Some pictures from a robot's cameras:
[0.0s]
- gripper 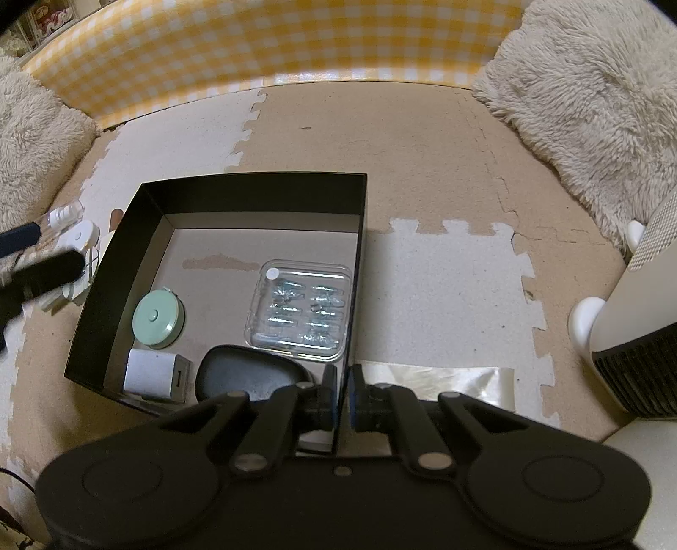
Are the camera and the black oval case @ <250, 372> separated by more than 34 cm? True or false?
false
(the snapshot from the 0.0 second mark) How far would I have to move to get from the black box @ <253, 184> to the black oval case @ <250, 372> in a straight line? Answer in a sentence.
In the real scene, the black box @ <253, 184> and the black oval case @ <250, 372> are separated by 13.5 cm, point to point.
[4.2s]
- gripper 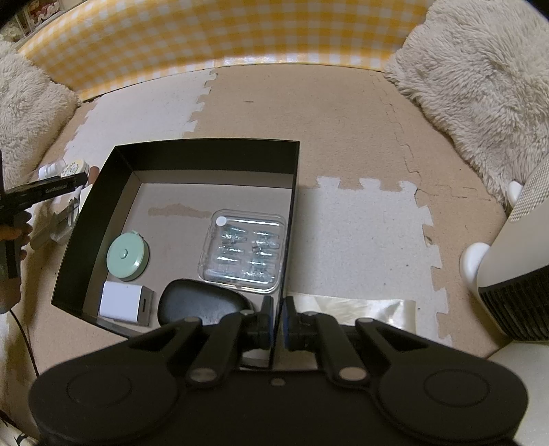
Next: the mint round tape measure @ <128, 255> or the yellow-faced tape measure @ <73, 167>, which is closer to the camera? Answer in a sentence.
Of the mint round tape measure @ <128, 255> and the yellow-faced tape measure @ <73, 167>, the shallower in depth is the mint round tape measure.
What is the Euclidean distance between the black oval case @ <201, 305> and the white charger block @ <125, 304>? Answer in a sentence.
The vector from the black oval case @ <201, 305> to the white charger block @ <125, 304> has a length of 7.8 cm.
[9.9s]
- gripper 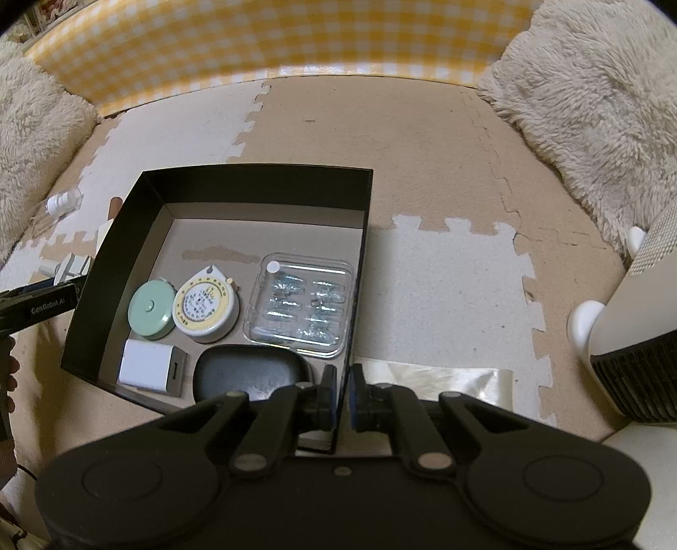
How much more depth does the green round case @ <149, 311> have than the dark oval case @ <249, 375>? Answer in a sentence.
The front-to-back separation from the dark oval case @ <249, 375> back to the green round case @ <149, 311> is 3.7 cm.
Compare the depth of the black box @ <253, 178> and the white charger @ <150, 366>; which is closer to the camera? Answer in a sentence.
Comparing how far the black box @ <253, 178> and the white charger @ <150, 366> are from the camera, the nearer is the white charger.
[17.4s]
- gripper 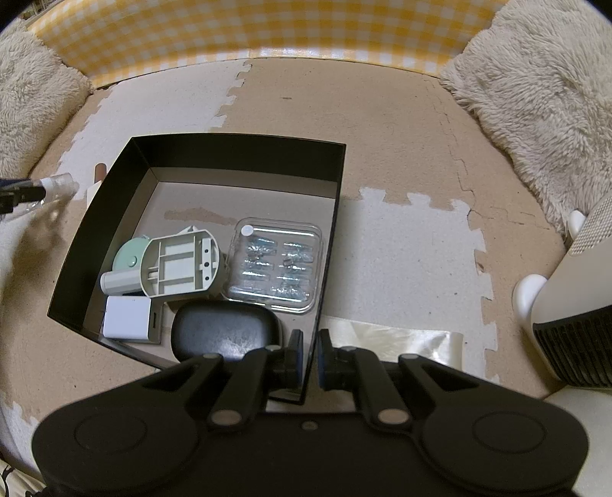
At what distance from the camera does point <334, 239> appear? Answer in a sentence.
Looking through the camera, point <334, 239> is about 23.9 cm away.
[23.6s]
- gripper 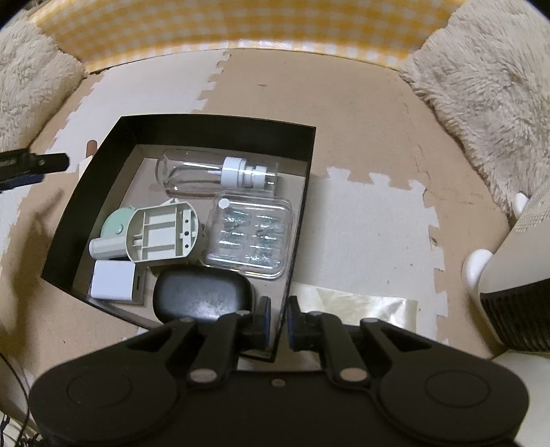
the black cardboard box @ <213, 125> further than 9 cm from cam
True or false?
true
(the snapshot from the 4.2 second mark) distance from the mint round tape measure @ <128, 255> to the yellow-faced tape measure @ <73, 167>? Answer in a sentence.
In the real scene, the mint round tape measure @ <128, 255> and the yellow-faced tape measure @ <73, 167> are separated by 24.1 cm, point to point.
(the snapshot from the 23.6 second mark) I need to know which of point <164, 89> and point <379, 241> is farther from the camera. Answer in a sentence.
Between point <164, 89> and point <379, 241>, the more distant from the lens is point <164, 89>.
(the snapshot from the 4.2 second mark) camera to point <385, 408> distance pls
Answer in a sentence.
Point <385, 408> has a depth from the camera of 4.2 cm.
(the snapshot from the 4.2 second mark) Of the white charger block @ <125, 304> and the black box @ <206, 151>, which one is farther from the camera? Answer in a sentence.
Between the black box @ <206, 151> and the white charger block @ <125, 304>, the one lying at greater depth is the black box.
